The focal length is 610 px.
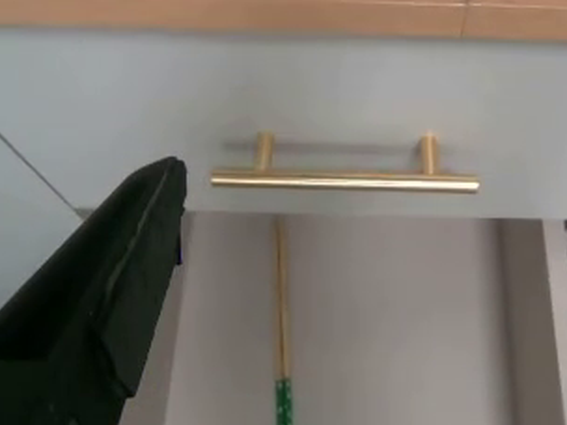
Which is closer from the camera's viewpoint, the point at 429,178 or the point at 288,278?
the point at 429,178

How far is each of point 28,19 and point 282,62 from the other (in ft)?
0.35

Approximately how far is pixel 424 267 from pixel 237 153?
329 mm

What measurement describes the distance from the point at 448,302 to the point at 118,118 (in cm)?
40.7

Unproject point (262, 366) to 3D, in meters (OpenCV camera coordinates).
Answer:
(-0.019, 0.149, 0.606)

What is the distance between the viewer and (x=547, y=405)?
0.48 meters

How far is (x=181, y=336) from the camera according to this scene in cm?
61.0

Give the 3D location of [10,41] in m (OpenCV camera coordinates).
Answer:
(-0.119, -0.075, 0.287)

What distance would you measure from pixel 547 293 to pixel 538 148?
7.40 inches

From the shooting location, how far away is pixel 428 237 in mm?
643

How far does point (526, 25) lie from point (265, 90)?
0.13 meters

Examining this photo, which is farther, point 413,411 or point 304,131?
point 413,411

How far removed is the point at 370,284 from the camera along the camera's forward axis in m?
0.63

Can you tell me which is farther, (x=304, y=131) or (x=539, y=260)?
(x=539, y=260)

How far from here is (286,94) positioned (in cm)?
31.1

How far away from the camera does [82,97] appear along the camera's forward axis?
0.32m

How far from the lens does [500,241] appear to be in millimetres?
620

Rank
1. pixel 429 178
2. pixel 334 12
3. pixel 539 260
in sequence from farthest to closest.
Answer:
pixel 539 260, pixel 429 178, pixel 334 12

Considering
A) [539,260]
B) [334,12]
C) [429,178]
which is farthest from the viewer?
[539,260]

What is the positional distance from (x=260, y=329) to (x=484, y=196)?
11.46 inches

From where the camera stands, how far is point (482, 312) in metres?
0.61

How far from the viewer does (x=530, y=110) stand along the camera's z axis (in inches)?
12.46

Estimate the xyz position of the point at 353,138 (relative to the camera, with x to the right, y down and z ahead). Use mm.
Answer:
(40, -42, 350)
